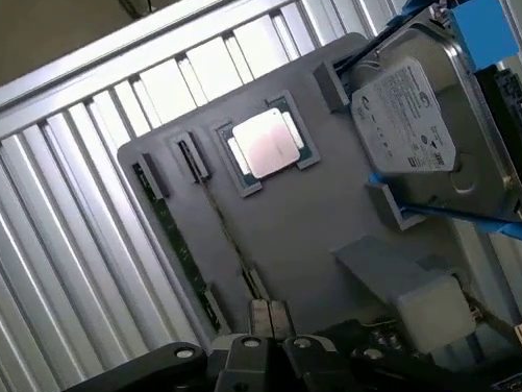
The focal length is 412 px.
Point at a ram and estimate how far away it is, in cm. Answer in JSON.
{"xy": [179, 245], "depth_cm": 30.1}
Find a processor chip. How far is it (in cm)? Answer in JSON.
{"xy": [268, 143], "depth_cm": 29.6}
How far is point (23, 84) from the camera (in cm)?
31.4
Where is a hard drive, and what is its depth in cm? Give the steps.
Pixel: (428, 133)
Endpoints: (405, 25), (483, 216)
Size in the image = sqrt((483 - 405)^2 + (216 - 25)^2) = 206 px
True size: about 9.7 cm
Depth = focal length * true size / size in the image = 412 * 9.7 / 206 = 19.4 cm
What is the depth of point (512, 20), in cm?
31.3
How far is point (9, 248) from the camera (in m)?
0.325
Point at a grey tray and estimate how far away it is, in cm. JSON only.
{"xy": [319, 242], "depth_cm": 31.5}
